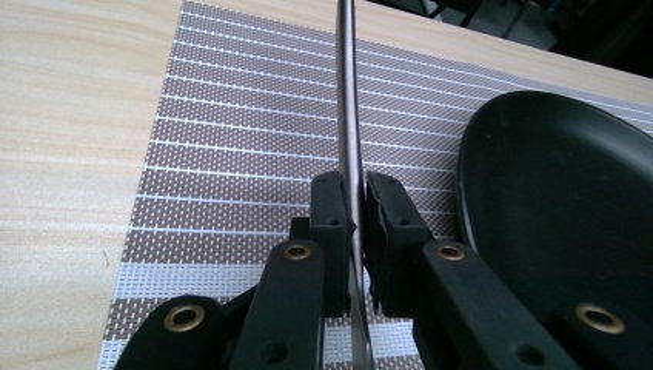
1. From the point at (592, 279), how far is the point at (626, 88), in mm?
269mm.
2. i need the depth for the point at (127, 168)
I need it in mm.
125mm.
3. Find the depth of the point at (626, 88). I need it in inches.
12.6in.
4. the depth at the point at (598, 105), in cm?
28.1cm.
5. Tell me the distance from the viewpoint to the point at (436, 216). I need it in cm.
15.9cm.
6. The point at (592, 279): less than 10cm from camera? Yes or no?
No.
